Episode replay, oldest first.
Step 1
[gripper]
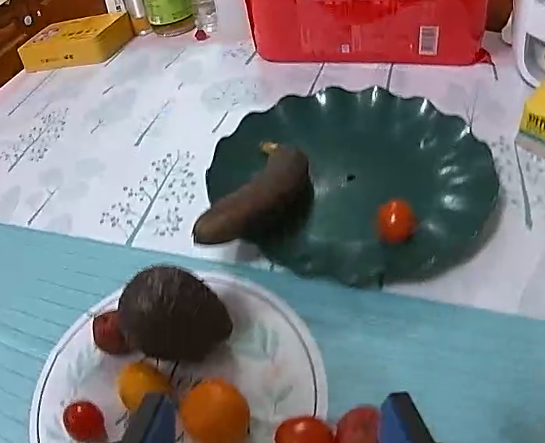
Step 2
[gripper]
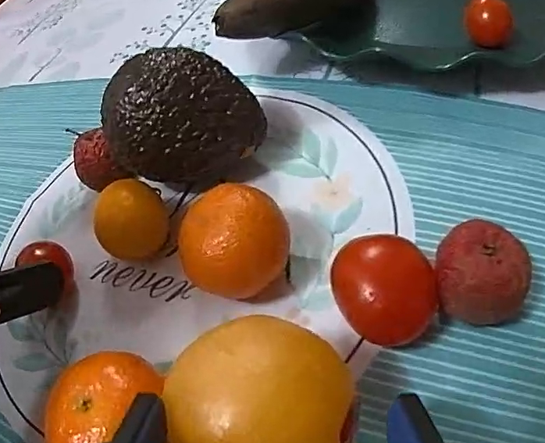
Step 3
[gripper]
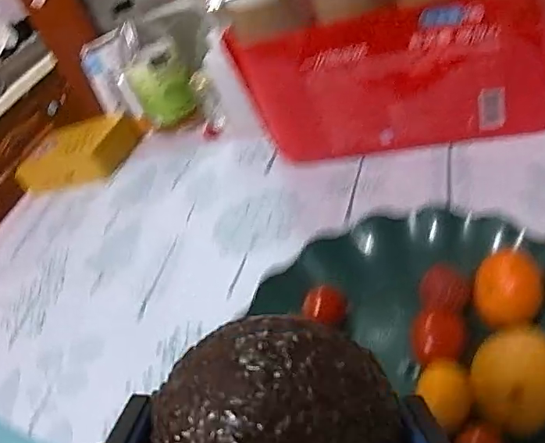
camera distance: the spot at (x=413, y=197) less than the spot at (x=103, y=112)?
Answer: yes
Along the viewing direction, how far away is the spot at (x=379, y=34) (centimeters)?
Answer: 34.8 centimeters
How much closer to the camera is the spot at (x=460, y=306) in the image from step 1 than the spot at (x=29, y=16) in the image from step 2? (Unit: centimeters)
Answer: 18.5 centimeters
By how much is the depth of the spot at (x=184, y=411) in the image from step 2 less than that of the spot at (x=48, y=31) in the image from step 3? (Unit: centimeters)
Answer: 57.8 centimeters
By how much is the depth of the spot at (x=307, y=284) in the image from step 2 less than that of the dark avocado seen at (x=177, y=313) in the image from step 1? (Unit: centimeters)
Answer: 10.4 centimeters
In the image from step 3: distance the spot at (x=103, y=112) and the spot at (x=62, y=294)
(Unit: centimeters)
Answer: 39.4 centimeters
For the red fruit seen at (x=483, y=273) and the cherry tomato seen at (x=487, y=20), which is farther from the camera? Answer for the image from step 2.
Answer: the cherry tomato
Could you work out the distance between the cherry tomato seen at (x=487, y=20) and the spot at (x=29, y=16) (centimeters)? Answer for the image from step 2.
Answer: 51.0 centimeters
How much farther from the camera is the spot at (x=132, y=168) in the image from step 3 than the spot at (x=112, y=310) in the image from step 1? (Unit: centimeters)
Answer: 29.7 centimeters
